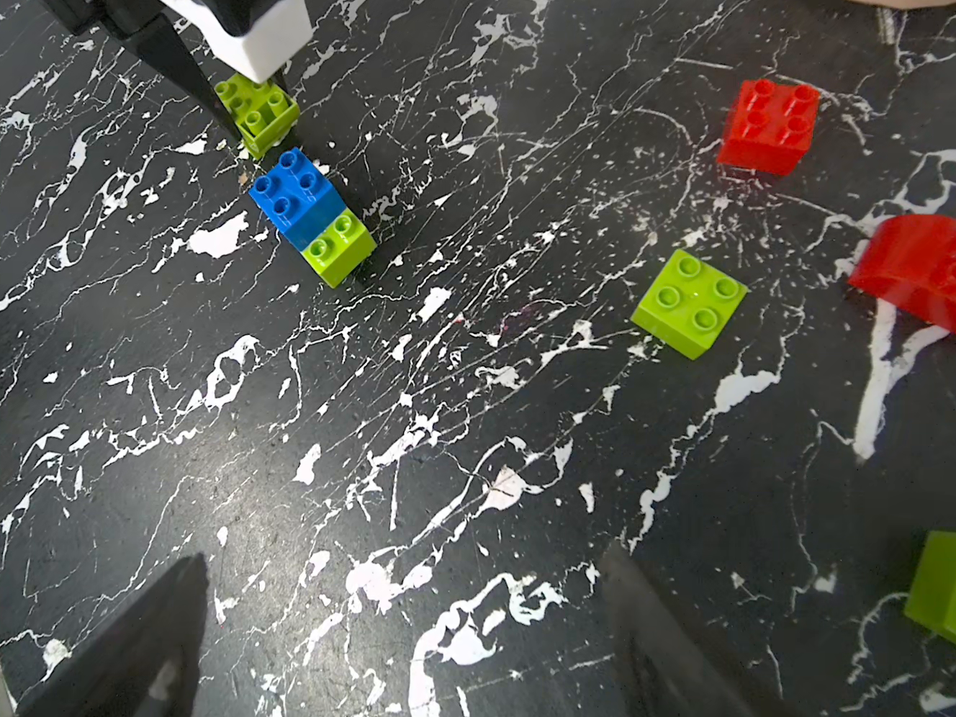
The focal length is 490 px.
Q: Suppose the image is cut down the middle and the two halves trade places. Would the blue brick at x=294, y=195 then sit in the right-hand half?
A: Yes
Q: Moving the blue brick at x=294, y=195 the greatest distance sideways to touch a side border, which border, right or left, would it touch?
A: Right
Q: With pixel x increasing to the right, is the square lime brick at x=693, y=296's x-coordinate minus the image centre's x negative or positive?
A: Positive
Q: Would you need to add to the square lime brick at x=693, y=296's x-coordinate to reach the centre's x?
A: No
